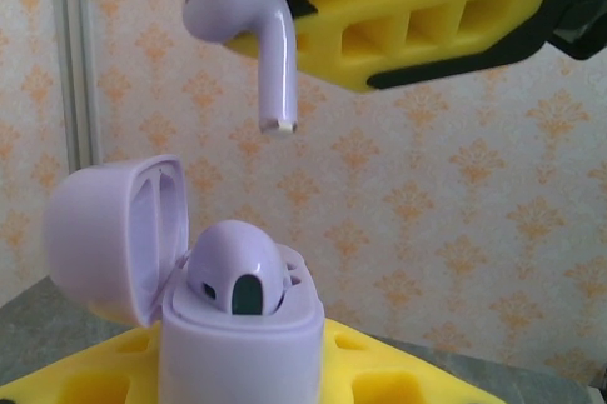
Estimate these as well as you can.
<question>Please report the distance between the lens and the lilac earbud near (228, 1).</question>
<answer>About 7.6 centimeters.</answer>
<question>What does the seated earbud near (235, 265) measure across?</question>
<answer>About 1.2 centimeters.</answer>
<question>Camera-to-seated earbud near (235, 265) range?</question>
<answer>About 5.7 centimeters.</answer>
